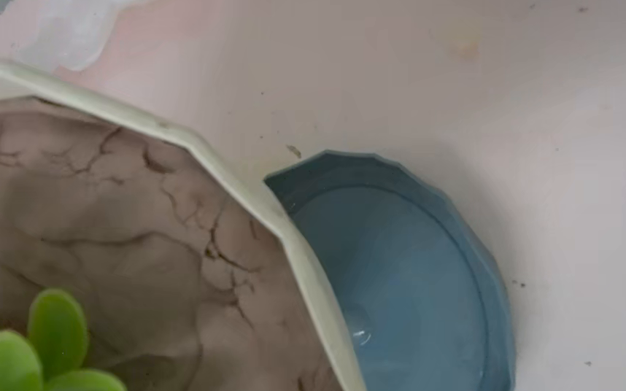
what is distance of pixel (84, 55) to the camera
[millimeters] 319
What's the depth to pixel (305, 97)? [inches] 8.9
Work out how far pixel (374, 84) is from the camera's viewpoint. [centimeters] 20.7
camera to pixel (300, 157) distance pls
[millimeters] 229
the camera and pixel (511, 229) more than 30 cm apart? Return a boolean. false
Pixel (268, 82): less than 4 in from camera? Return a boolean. false
